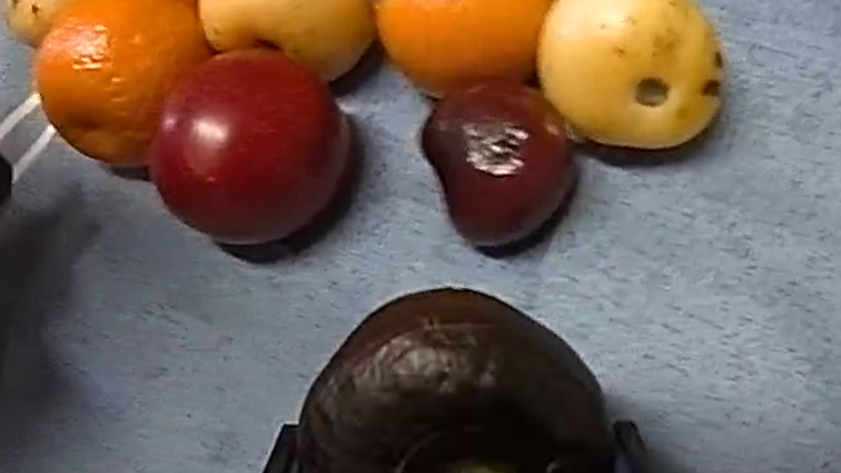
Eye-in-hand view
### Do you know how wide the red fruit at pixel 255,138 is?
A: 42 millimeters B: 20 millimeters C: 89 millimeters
A

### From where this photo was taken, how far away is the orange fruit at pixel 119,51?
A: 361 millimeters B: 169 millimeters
B

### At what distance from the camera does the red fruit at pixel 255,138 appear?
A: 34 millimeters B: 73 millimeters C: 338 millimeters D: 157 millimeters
D

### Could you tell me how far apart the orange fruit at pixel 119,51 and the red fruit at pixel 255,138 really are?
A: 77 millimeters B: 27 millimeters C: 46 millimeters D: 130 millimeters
C

